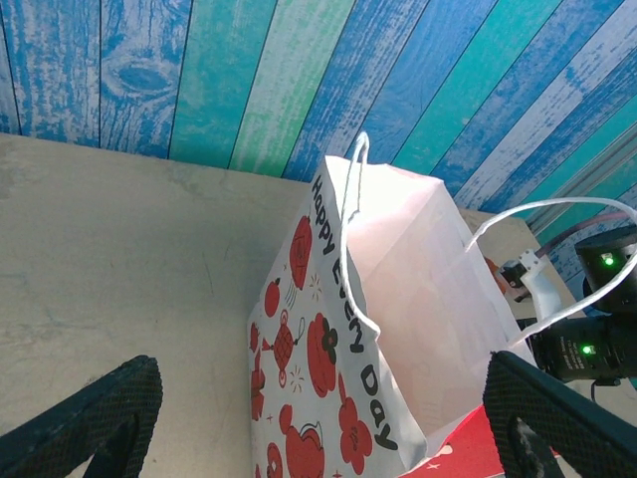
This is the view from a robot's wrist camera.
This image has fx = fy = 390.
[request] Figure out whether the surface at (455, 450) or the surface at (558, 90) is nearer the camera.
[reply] surface at (455, 450)
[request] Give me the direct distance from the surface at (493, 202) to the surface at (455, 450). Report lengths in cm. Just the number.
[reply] 74.5
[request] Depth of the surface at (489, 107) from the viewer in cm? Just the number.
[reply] 66.4
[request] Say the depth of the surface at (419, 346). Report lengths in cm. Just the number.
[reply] 33.1
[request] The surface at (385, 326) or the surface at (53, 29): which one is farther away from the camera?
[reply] surface at (53, 29)
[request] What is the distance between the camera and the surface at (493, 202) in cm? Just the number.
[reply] 87.8
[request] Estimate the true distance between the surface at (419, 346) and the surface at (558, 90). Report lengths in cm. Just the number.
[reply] 58.3
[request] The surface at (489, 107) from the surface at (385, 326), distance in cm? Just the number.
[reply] 48.3
